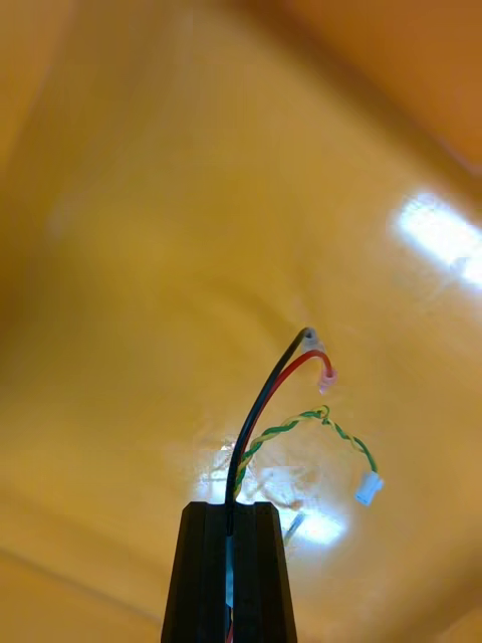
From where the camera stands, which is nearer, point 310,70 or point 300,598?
point 310,70

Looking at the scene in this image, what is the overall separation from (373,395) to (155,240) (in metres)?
0.108

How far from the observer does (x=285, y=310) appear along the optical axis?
0.501 ft

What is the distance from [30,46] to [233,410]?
5.76 inches

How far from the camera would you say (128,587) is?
212 mm

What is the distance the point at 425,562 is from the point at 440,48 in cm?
22.8

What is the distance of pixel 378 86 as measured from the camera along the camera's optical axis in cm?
12.5

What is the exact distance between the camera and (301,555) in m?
0.203

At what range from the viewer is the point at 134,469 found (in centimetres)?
18.3

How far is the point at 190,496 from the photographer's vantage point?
0.617 feet

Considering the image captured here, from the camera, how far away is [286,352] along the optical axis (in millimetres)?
159

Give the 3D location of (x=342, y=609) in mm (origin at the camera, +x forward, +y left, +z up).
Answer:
(218, -61, -160)

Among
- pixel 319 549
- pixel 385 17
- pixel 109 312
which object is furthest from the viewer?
pixel 319 549

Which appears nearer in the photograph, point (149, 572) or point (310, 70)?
point (310, 70)

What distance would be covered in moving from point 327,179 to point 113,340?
100 millimetres

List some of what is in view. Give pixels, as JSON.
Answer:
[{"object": "black-and-red cable", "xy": [263, 400]}, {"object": "green twisted cable", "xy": [340, 432]}]

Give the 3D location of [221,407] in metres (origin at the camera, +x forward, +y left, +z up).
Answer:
(0.169, 0.005, -0.037)

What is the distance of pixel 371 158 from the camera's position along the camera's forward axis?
0.132 meters
